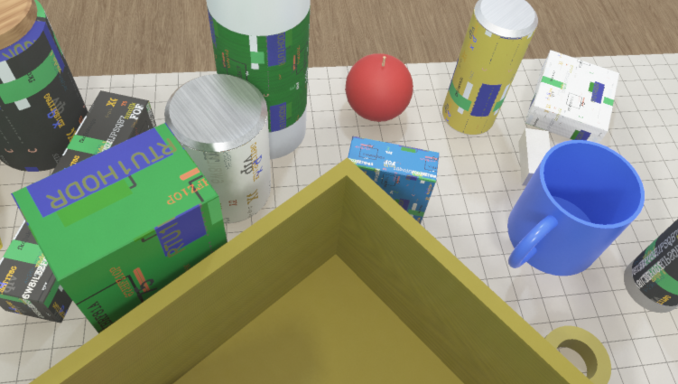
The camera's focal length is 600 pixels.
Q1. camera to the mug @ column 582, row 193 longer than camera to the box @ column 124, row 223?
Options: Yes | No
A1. Yes

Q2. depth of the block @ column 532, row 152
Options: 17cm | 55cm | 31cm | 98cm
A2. 55cm

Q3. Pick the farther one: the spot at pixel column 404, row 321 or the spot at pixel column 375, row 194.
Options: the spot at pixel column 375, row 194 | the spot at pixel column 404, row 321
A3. the spot at pixel column 404, row 321

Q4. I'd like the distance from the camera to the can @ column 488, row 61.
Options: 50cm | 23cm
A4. 50cm

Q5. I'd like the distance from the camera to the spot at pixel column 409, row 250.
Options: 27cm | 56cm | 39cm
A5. 39cm

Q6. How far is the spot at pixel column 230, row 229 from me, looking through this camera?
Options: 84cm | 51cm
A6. 51cm

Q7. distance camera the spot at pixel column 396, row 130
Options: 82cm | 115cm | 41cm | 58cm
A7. 58cm

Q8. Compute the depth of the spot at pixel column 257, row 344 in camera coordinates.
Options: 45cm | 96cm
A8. 45cm

